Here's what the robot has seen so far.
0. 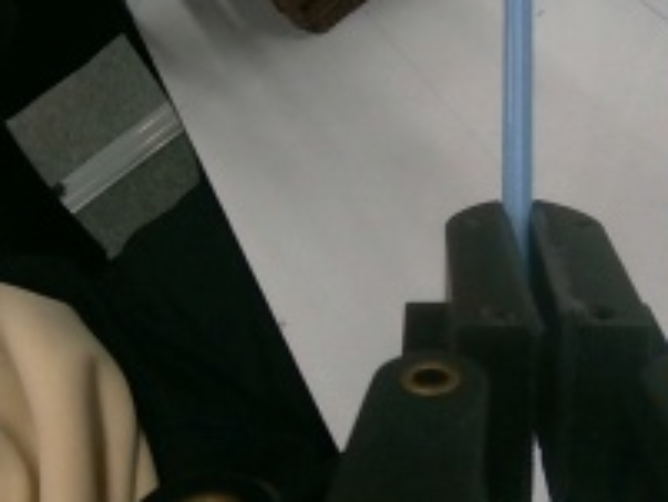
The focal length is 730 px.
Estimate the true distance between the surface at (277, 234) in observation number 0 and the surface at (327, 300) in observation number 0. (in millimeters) approx. 44mm
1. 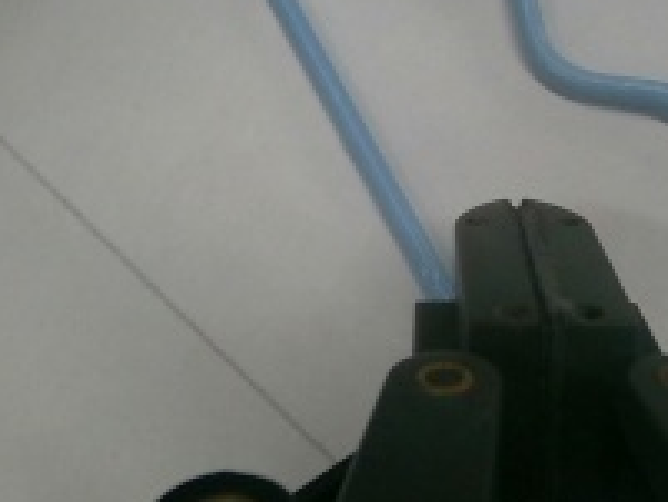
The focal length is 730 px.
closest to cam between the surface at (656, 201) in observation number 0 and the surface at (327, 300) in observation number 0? the surface at (656, 201) in observation number 0
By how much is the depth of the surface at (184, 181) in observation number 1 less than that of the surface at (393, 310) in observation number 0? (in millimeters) 140mm
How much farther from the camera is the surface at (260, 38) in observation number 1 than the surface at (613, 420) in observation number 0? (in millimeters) 64mm
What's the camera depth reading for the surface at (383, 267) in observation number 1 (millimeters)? approx. 119mm
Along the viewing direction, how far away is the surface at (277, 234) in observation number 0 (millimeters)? approx. 318mm
